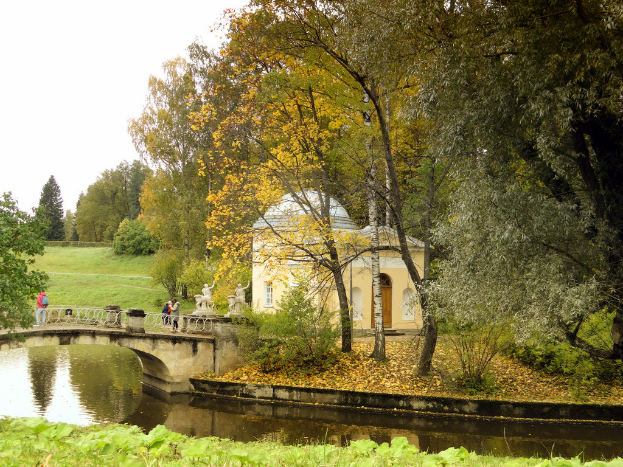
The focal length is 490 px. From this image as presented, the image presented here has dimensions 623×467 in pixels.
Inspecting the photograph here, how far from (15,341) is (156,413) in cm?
481

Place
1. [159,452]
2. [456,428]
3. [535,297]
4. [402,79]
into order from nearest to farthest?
1. [159,452]
2. [535,297]
3. [456,428]
4. [402,79]

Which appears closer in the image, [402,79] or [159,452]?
[159,452]

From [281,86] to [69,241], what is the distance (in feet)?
178

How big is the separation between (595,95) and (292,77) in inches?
350

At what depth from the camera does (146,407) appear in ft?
50.7

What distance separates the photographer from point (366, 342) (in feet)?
63.7

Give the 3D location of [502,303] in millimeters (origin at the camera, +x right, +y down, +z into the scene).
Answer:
(3998, 1460, 10320)

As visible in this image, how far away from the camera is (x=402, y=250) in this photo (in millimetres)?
14875

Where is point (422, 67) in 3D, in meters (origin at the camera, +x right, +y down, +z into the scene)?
(2.31, -3.46, 10.23)

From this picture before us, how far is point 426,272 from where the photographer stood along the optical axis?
15.8 meters

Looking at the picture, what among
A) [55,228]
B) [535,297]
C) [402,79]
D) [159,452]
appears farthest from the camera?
[55,228]

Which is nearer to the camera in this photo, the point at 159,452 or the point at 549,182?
the point at 159,452

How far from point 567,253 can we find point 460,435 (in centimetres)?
507

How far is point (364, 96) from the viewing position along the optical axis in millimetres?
16578

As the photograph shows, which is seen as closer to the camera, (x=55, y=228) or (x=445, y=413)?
(x=445, y=413)

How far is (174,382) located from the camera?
56.3ft

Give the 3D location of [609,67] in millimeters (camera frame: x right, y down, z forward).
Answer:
(4972, -2768, 8219)

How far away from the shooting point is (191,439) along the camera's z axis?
4.51 meters

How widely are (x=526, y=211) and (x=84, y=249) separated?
191 ft

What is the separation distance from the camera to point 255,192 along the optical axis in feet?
56.6

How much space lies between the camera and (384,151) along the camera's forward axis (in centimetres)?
1542

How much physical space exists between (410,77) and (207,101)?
21580mm
